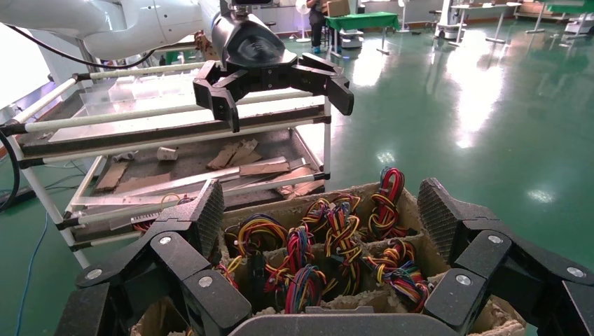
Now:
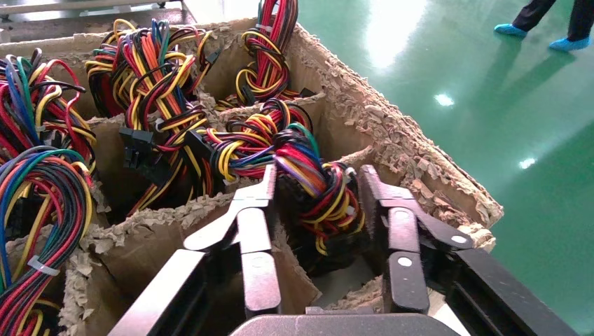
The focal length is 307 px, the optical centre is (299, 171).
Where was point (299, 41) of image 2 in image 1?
[405, 199]
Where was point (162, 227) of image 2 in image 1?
[348, 304]
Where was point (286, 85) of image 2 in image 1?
[396, 222]
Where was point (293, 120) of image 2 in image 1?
[406, 250]
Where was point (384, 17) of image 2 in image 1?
[462, 121]
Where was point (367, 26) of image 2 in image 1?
[445, 130]
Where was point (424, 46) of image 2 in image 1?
[506, 147]
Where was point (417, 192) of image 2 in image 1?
hidden
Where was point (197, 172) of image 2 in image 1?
[353, 275]
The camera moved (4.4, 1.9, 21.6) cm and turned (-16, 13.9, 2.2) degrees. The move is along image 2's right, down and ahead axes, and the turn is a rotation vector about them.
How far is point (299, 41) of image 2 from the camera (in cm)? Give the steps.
Same point in image 1: (405, 199)
Lens distortion: small
Corrected for the turn = (405, 199) rotated by (16, -13.9, -2.2) degrees = (327, 110)
Parallax in y = 110 - 41 = 69 px
Pixels from centre = 110 - 171 = -61 px
Depth = (focal length * move down - pixels from centre * move ahead) / parallax = (307 * 1.9 - (-61) * 21.6) / 69 = (583.3 - (-1317.6)) / 69 = 1900.9 / 69 = 27.5 cm
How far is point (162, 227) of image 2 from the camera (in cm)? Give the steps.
Same point in image 1: (348, 304)
Lens distortion: small
Corrected for the turn = (348, 304) rotated by (16, -13.9, -2.2) degrees = (275, 209)
Parallax in x = 275 - 162 = 113 px
Pixels from centre = 275 - 299 = -24 px
Depth = (focal length * move right - pixels from centre * move ahead) / parallax = (307 * 4.4 - (-24) * 21.6) / 113 = (1350.8 - (-518.4)) / 113 = 1869.2 / 113 = 16.5 cm
